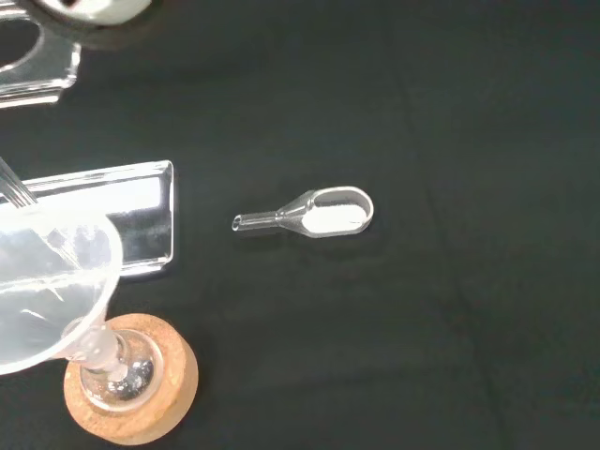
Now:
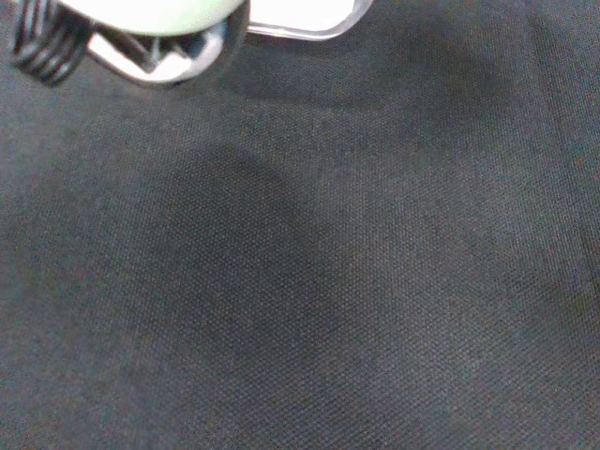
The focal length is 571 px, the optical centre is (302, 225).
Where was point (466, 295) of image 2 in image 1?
[431, 309]
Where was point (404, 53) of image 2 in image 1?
[393, 223]
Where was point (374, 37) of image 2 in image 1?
[381, 218]
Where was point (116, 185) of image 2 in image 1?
[314, 299]
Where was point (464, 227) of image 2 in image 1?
[426, 286]
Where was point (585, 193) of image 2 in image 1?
[464, 264]
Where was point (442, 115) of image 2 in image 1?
[412, 246]
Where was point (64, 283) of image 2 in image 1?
[312, 334]
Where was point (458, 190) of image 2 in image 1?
[422, 274]
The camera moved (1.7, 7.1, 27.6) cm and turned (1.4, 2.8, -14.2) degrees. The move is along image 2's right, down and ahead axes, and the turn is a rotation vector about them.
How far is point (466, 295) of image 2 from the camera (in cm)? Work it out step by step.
Match in image 1: (431, 309)
Lens distortion: small
Without the rotation = (431, 309) rotated by (-1.4, -2.8, 14.2) degrees = (377, 348)
Disparity in x = 377 - 466 = -89 px
Pixels from centre = 377 - 302 = 75 px
Depth = (focal length · move right - pixels from centre · move ahead) / disparity = (571 · 1.7 - 75 · 27.6) / (-89) = (970.7 - 2070) / (-89) = -1099.3 / (-89) = 12.4 cm
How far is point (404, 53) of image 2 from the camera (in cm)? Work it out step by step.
Match in image 1: (393, 223)
Lens distortion: small
Without the rotation = (393, 223) rotated by (-1.4, -2.8, 14.2) degrees = (361, 256)
Disparity in y = 256 - 53 = 203 px
Pixels from centre = 256 - 225 = 31 px
Depth = (focal length · move down - pixels from centre · move ahead) / disparity = (571 · 7.1 - 31 · 27.6) / 203 = (4054.1 - 855.6) / 203 = 3198.5 / 203 = 15.8 cm
